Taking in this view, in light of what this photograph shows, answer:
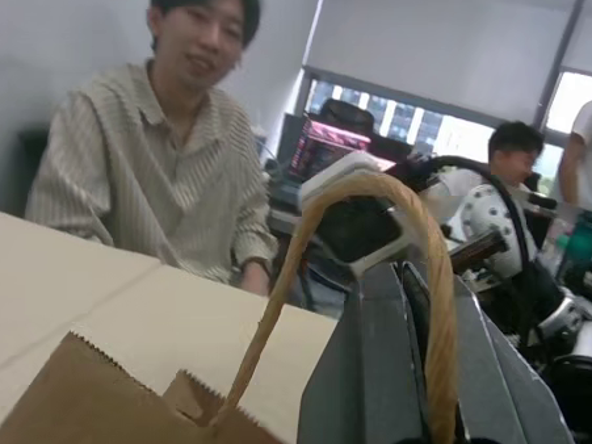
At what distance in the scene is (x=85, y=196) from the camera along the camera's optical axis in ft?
3.198

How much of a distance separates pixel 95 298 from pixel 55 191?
0.455m

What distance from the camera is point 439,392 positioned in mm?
59

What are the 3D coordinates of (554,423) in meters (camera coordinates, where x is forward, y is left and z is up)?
(0.060, -0.031, -0.025)

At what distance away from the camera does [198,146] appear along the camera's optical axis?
1073mm

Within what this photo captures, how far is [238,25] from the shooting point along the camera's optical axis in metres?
0.990

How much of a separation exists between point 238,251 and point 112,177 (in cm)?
30.8

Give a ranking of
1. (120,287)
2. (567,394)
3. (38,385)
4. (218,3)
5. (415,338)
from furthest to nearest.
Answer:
(218,3), (120,287), (567,394), (38,385), (415,338)

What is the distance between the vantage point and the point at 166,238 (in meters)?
1.109

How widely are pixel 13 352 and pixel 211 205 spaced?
0.695m

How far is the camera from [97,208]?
3.281 feet

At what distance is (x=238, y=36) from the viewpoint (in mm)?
1002

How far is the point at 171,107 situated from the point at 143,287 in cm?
50.4

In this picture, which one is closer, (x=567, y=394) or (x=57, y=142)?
(x=567, y=394)

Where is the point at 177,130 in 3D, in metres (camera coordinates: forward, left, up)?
(1.062, 0.232, 0.180)

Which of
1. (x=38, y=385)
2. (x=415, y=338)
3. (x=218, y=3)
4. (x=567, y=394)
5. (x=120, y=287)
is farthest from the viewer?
(x=218, y=3)

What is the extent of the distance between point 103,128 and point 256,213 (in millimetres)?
366

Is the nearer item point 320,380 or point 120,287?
point 320,380

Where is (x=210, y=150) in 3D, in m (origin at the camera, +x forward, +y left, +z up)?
(1.087, 0.172, 0.145)

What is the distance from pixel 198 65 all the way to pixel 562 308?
798 millimetres

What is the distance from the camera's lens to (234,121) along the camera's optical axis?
1126mm

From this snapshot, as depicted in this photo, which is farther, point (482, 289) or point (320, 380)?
point (482, 289)

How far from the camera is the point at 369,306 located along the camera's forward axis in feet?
0.238
